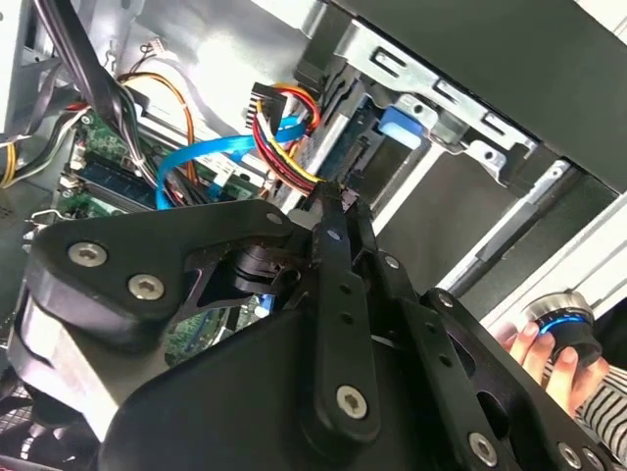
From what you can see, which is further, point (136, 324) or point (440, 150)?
point (440, 150)

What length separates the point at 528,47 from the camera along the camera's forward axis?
12.2cm

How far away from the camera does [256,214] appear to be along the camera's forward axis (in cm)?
10.8

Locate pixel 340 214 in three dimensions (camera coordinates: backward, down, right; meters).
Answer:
(-0.130, -0.006, 0.010)

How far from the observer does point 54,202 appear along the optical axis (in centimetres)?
33.9

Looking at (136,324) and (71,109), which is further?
(71,109)

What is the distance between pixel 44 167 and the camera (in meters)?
0.323

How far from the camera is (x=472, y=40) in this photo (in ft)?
0.396

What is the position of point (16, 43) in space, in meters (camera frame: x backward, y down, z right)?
(-0.135, -0.067, -0.104)

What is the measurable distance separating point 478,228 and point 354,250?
0.096 m

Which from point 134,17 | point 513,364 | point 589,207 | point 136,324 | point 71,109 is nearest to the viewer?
point 136,324

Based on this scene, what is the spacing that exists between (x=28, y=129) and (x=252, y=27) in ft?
0.516

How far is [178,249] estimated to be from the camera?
0.082 meters

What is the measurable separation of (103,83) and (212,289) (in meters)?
0.138

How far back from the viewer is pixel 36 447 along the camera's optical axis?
30.9cm

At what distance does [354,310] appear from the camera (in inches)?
3.32

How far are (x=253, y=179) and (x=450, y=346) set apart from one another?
263 mm

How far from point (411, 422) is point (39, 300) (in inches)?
2.76

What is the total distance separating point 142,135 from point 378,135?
0.224 metres

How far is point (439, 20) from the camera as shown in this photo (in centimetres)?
11.8

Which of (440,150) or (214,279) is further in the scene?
(440,150)

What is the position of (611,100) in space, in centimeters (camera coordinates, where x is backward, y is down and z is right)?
(-13.0, -4.5, 10.2)

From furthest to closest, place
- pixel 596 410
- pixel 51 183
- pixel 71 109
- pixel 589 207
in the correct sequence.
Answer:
pixel 596 410 → pixel 51 183 → pixel 71 109 → pixel 589 207
